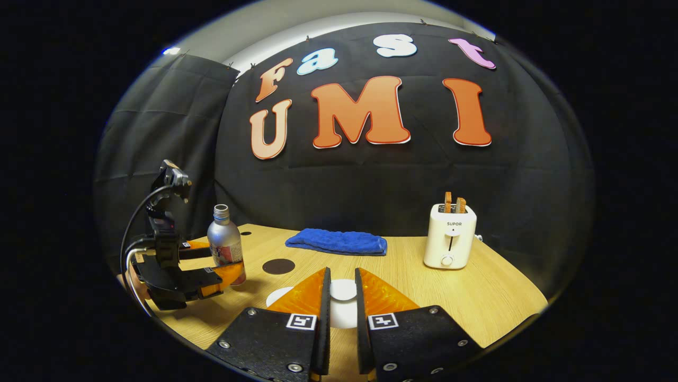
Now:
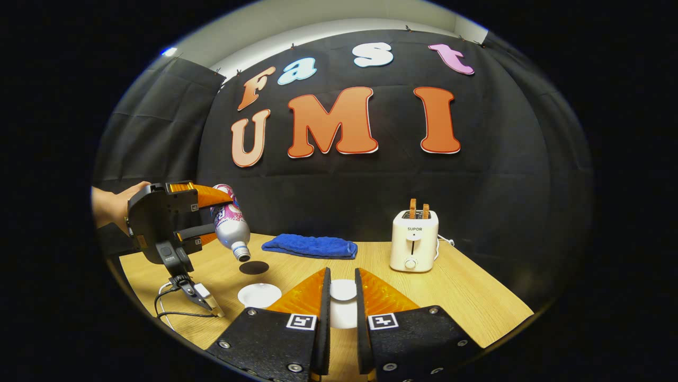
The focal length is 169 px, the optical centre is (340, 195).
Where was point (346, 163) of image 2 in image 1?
[376, 154]
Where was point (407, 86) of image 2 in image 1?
[435, 76]
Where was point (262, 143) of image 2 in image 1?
[284, 134]
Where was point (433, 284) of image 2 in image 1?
[468, 281]
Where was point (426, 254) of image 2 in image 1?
[463, 251]
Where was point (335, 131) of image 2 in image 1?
[364, 121]
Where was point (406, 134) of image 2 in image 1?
[437, 125]
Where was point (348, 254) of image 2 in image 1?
[379, 250]
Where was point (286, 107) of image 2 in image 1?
[309, 96]
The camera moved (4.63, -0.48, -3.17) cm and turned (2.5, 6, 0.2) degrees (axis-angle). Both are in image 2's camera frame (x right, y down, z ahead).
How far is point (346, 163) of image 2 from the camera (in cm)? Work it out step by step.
Same point in image 1: (376, 154)
Lens distortion: too large to triangulate
Estimated depth ≈ 62.1 cm
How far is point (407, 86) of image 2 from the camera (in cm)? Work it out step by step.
Same point in image 1: (435, 76)
Lens distortion: too large to triangulate
Estimated depth ≈ 49.5 cm
